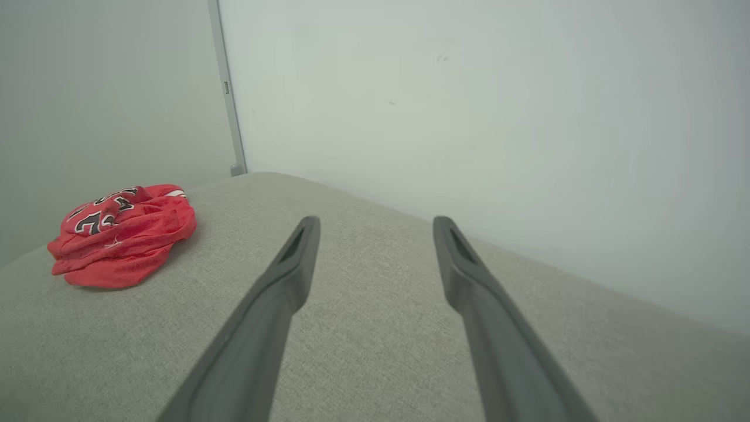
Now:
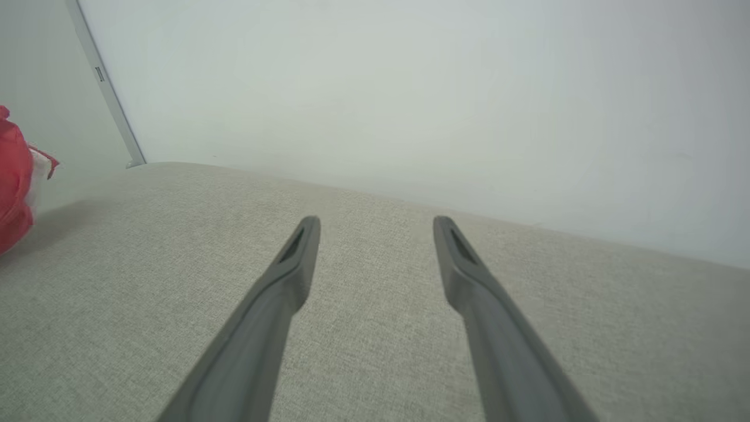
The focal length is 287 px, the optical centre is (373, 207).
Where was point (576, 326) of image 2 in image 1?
[679, 403]
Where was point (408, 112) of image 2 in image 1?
[507, 162]
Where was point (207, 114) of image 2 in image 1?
[312, 135]
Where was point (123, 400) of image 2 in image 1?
[285, 384]
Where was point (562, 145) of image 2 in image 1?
[665, 218]
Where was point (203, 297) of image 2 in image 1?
[338, 307]
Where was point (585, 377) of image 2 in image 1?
out of view
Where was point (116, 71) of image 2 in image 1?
[240, 87]
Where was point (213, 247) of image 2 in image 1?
[338, 262]
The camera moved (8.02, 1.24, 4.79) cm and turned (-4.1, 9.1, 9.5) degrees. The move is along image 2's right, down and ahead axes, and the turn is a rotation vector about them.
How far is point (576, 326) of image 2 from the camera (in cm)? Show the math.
In image 1: (679, 403)
Lens distortion: too large to triangulate
Depth ~ 21.6 cm
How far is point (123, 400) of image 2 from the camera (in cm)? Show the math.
In image 1: (285, 384)
Lens distortion: too large to triangulate
Depth ~ 17.5 cm
